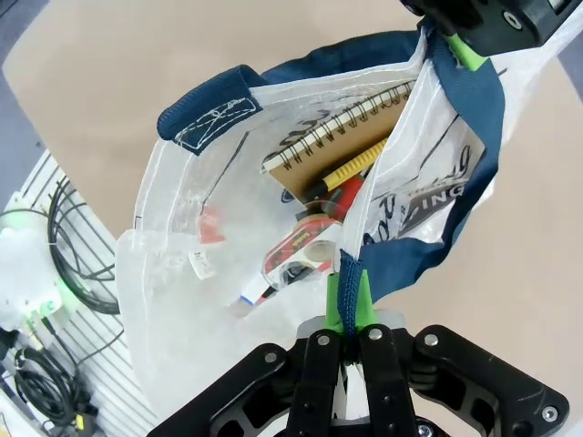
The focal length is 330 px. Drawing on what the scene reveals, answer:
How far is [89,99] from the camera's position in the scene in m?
0.332

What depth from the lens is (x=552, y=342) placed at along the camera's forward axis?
36.2 centimetres

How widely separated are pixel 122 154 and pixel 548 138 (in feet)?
1.773

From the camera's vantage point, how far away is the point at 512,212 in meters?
0.347

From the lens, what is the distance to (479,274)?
0.353 m

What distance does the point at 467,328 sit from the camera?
35.9cm

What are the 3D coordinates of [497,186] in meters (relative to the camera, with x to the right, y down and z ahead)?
(0.255, -0.051, 0.345)

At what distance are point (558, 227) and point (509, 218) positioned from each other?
98 mm

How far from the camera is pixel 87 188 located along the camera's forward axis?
0.339m

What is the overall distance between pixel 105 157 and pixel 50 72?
162 millimetres

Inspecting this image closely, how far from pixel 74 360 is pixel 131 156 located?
1.248ft

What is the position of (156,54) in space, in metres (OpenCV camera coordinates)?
(-0.153, -0.204, 0.333)

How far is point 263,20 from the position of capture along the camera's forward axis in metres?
0.332

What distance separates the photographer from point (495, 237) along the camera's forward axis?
1.148 ft
